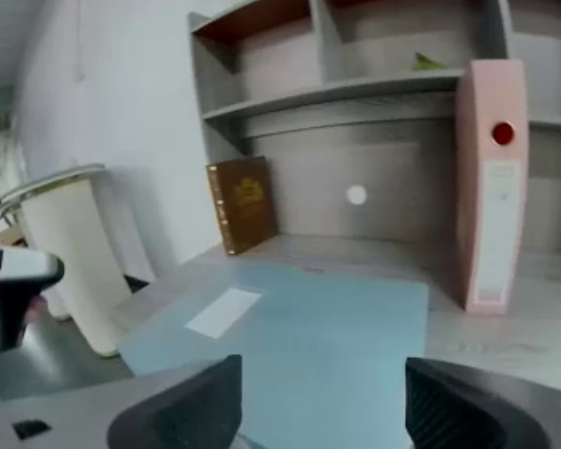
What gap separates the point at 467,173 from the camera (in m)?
0.29

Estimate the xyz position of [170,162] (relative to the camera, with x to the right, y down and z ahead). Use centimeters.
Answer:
(-40.7, -22.9, 87.4)

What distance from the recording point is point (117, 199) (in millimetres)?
1208

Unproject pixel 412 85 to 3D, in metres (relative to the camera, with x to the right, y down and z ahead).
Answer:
(0.220, -0.249, 0.356)

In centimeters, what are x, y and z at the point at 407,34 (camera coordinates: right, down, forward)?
(24.0, -39.6, 38.5)

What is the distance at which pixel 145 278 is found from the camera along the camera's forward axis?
53.27 inches

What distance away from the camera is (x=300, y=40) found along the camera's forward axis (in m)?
0.50

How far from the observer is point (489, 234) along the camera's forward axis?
0.22 metres

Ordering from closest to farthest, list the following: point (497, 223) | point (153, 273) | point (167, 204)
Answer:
point (497, 223), point (167, 204), point (153, 273)

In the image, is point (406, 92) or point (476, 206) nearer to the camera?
point (476, 206)

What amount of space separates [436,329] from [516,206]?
0.18 meters

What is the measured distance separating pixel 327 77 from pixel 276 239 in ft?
1.36

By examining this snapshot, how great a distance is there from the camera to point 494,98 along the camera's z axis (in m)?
0.18

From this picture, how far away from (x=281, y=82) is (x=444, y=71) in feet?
1.25

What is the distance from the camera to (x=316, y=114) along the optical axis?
530mm

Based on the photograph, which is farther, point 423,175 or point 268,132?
point 268,132

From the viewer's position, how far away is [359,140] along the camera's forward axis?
0.51 metres

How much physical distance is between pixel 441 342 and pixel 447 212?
0.33 metres

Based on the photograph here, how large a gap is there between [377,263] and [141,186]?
3.382 ft

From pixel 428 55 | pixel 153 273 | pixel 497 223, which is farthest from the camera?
pixel 153 273

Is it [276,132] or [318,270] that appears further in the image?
[276,132]

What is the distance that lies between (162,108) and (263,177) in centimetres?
50.9

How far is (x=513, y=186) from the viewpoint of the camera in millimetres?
195
